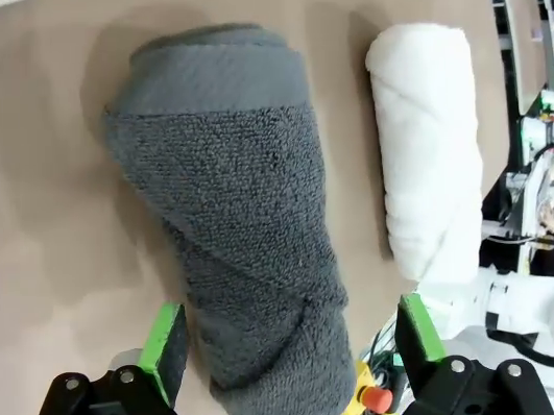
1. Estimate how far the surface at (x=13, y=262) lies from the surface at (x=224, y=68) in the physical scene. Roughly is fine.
I'd say 115 millimetres.
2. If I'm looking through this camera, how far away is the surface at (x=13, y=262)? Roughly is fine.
129 millimetres or so.
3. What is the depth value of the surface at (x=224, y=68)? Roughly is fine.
Its depth is about 116 millimetres.
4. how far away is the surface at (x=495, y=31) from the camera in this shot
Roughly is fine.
It's about 565 millimetres away.
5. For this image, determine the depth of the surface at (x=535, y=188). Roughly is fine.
Roughly 1575 millimetres from the viewpoint.
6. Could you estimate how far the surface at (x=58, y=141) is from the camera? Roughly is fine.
The depth is 140 millimetres.
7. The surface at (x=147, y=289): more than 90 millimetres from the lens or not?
yes
